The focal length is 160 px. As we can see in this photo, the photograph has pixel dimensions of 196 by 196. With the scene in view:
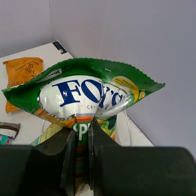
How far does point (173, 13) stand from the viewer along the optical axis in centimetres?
35.3

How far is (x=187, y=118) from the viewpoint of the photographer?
1.428 ft

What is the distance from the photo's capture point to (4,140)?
49.6cm

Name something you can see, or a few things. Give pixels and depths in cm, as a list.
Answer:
- yellow-green pouch (83, 96): 11.1 cm

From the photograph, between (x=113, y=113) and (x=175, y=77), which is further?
(x=175, y=77)

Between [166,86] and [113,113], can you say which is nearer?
[113,113]

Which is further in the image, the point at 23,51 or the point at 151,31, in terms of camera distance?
the point at 23,51

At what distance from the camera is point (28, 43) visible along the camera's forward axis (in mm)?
844

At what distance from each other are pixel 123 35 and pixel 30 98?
45.0 cm

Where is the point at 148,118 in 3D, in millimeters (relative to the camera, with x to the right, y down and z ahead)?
(178, 74, 566)

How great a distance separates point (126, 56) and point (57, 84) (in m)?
0.451

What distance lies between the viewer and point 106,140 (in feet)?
0.282

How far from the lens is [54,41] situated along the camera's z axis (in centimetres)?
92.2

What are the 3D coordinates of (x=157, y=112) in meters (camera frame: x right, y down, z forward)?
(0.190, 0.047, 0.519)

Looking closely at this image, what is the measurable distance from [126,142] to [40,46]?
0.658 meters

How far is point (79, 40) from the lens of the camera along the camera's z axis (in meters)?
0.714

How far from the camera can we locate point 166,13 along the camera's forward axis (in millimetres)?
364

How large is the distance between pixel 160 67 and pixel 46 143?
1.382 feet
